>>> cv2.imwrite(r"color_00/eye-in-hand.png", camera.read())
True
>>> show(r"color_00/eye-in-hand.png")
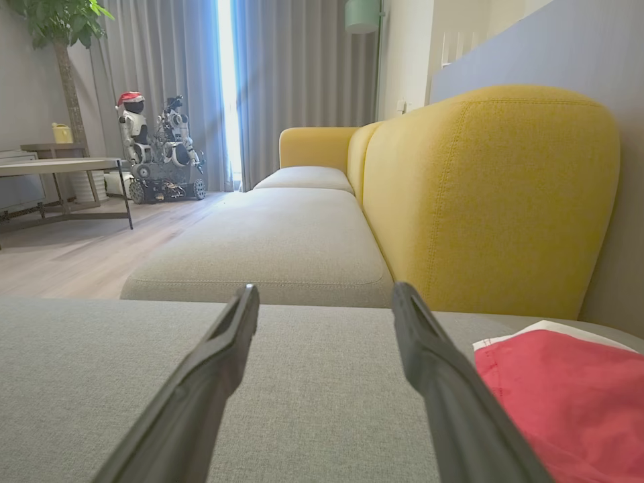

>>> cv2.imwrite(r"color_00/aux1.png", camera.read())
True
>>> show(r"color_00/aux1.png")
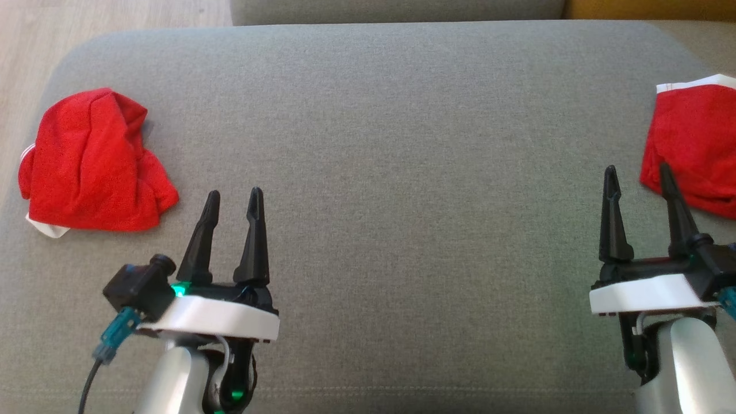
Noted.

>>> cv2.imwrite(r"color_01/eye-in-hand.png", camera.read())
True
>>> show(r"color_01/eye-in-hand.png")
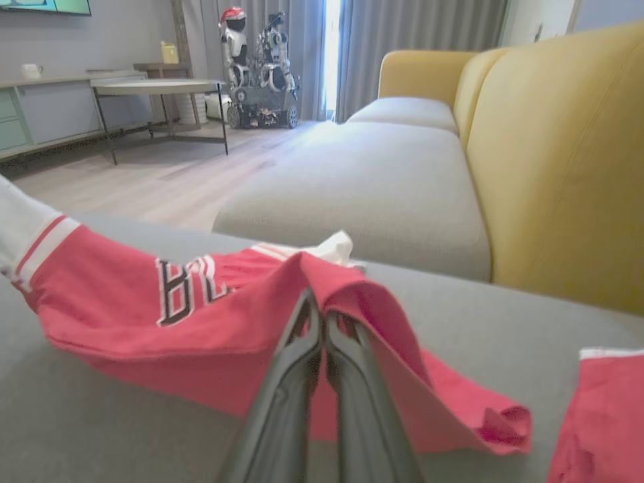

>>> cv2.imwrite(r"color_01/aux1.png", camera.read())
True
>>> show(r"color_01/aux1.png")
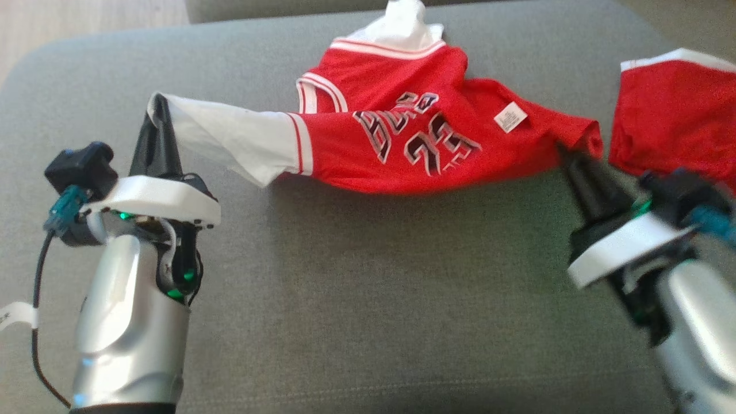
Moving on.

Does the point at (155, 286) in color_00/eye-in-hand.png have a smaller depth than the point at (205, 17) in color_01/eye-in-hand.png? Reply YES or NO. YES
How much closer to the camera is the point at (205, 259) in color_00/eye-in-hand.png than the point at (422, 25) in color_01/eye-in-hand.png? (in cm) 246.6
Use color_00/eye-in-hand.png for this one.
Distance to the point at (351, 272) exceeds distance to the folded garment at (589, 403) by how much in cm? 43.9
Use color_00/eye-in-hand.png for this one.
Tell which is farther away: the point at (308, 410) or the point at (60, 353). point at (60, 353)
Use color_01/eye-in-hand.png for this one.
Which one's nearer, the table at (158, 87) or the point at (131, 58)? table at (158, 87)
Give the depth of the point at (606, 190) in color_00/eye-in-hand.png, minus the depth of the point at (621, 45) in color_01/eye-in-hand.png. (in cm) 10.7
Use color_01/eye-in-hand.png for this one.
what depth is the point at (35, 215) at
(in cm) 24.3
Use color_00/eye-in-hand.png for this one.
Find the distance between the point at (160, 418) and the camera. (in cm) 6.1
